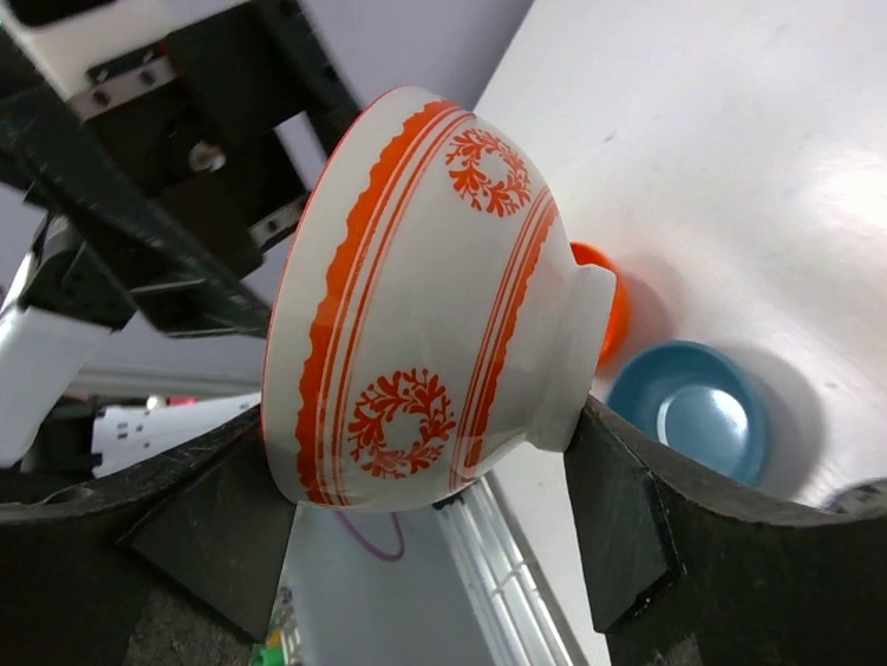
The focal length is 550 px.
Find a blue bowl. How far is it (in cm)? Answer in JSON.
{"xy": [679, 391], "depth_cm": 39.4}
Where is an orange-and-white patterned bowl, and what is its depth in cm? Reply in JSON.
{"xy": [438, 322], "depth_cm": 10.0}
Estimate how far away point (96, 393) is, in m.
0.698
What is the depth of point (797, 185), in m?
0.358
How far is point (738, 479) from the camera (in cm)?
34.4
